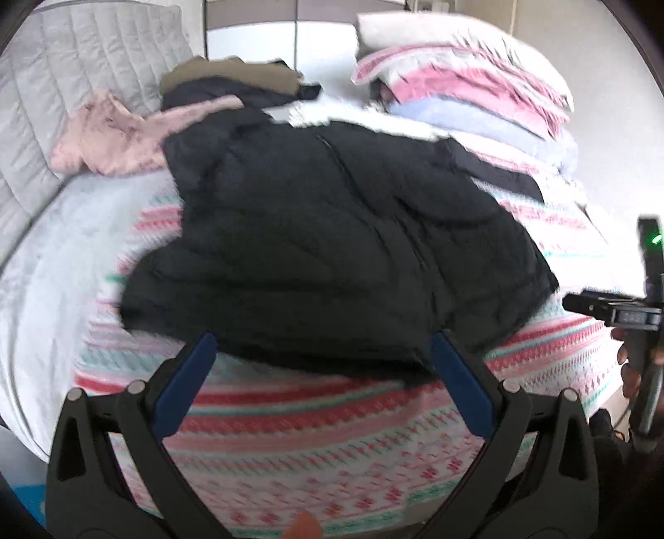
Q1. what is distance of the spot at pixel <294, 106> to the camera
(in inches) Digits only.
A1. 31.0

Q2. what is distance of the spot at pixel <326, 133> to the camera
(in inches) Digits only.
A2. 21.4

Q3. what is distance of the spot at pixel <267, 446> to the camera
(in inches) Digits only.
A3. 7.2

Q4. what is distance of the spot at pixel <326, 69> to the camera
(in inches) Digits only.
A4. 67.4

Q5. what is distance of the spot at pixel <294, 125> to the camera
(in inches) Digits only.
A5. 25.6

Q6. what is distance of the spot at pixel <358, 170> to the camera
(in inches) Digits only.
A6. 16.3

